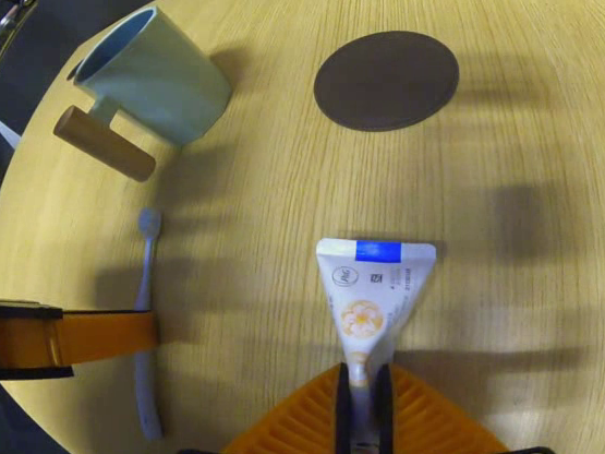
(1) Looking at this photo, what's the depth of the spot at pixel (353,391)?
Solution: approximately 12.4 centimeters
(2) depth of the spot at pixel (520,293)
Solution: approximately 12.5 centimeters
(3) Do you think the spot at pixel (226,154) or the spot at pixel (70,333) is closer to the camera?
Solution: the spot at pixel (70,333)
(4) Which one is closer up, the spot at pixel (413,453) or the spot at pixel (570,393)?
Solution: the spot at pixel (413,453)
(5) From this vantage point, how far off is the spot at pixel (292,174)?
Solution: approximately 18.9 centimeters
